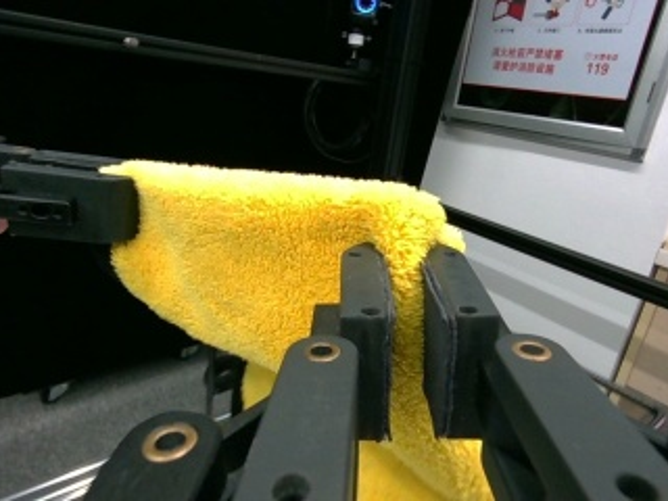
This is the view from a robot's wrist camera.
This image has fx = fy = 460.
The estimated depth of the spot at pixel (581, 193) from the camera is 1201 mm.
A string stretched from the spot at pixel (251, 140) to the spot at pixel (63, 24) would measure 516 mm.
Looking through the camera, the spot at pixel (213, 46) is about 1033 mm away.
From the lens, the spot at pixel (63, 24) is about 865 mm away.
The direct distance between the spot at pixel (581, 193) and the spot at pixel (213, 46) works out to 1007 mm.
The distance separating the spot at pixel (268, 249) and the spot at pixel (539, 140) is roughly 1337 mm.
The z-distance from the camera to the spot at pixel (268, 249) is 128 mm.
